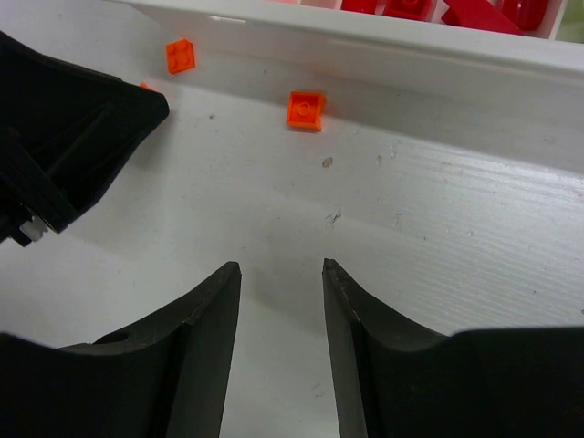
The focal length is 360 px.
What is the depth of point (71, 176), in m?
0.152
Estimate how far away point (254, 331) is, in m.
0.190
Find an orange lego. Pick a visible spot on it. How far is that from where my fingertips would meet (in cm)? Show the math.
Where the fingertips would meet: pixel (281, 268), depth ≈ 14.9 cm
Orange lego: pixel (305, 104), depth ≈ 17.0 cm
Ahead = object depth − fingertip depth = 17.0 − 14.9 = 2.1 cm
Right of the fingertips ≈ 1.1 cm
Down from the fingertips ≈ -7.5 cm
Distance = √(ahead² + right² + down²) = √(2.1² + 1.1² + (-7.5)²) = 7.9 cm
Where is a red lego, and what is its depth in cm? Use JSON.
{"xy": [475, 14], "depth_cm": 13.3}
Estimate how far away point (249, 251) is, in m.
0.190
